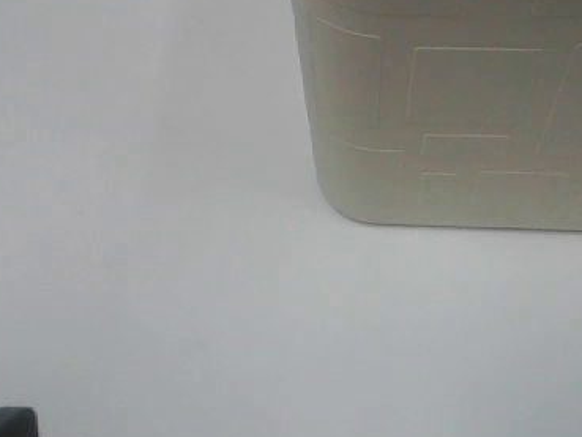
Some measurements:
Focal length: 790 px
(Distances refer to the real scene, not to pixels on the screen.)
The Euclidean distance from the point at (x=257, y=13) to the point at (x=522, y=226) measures 8.9 inches.
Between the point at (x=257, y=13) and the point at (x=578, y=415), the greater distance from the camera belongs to the point at (x=257, y=13).
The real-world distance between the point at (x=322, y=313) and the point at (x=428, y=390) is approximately 2.5 inches.
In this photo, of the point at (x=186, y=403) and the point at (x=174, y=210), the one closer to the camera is the point at (x=186, y=403).
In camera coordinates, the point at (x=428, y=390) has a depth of 14.1 inches.
